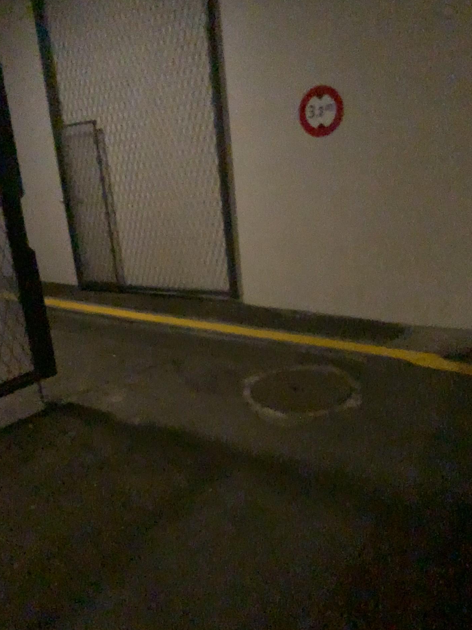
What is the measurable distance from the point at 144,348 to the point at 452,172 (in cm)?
275

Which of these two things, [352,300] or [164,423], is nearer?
[164,423]

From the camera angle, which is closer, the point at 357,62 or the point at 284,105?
the point at 357,62

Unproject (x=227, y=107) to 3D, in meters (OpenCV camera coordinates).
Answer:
(-0.08, -1.92, 4.82)

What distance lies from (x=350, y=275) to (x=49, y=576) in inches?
133

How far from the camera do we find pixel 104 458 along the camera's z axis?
276 centimetres

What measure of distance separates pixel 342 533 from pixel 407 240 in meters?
2.75

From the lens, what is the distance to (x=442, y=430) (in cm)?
282

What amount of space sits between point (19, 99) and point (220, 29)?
227 cm

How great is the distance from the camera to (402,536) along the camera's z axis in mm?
2076

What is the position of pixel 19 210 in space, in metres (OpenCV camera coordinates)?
(-1.33, -0.64, 3.21)

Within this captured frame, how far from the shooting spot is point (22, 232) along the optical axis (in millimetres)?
3268

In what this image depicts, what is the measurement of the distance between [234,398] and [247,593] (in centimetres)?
156

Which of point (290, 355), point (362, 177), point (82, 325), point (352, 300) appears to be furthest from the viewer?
point (82, 325)

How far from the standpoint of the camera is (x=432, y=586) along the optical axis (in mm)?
1839

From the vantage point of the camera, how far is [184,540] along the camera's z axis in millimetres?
2123

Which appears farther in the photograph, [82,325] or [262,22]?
[82,325]

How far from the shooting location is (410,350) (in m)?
3.86

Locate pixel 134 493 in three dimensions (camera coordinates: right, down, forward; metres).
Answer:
(-0.47, 0.82, 2.45)

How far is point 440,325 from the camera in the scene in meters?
4.23

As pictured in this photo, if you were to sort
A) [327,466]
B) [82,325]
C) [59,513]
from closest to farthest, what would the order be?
[59,513], [327,466], [82,325]

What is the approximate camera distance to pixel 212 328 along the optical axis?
4651mm

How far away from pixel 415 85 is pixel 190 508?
11.1 ft
